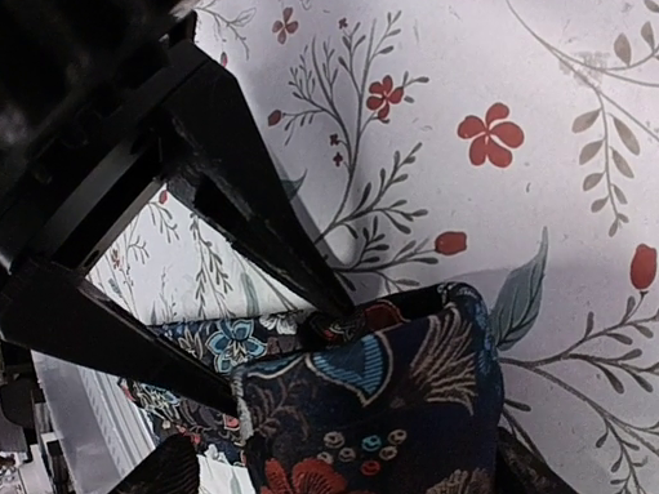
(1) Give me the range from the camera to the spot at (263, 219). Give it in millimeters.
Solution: Close to 110 millimetres.
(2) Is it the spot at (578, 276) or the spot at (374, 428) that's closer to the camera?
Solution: That's the spot at (374, 428).
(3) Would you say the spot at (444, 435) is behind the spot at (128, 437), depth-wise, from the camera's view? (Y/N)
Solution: N
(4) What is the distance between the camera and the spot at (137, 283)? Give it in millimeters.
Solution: The camera is 260 millimetres from the spot at (137, 283).
